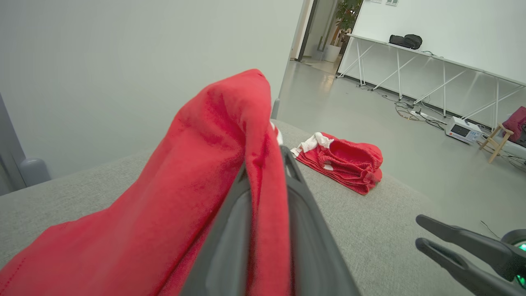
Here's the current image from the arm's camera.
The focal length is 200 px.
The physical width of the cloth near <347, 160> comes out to 0.078m.
